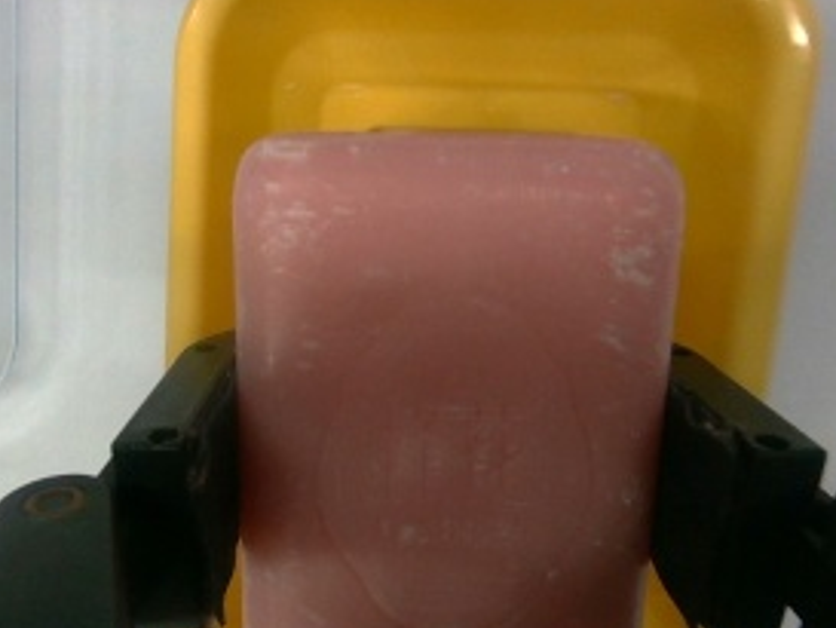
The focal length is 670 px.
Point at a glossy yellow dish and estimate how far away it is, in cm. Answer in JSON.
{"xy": [672, 65], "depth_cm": 10.7}
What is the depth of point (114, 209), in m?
0.15
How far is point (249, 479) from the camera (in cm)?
7.6
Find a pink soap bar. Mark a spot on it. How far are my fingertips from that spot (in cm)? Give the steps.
Where the fingertips would meet: at (419, 390), depth ~ 11.2 cm
Pink soap bar: at (460, 255), depth ~ 6.6 cm
Forward = object depth - fingertip depth = 6.6 - 11.2 = -4.6 cm
Right of the fingertips ~ 0.0 cm
Down from the fingertips ~ -1.6 cm
Straight-line distance = sqrt(forward**2 + right**2 + down**2) = sqrt((-4.6)**2 + 0.0**2 + (-1.6)**2) = 4.9 cm
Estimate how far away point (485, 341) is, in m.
0.07
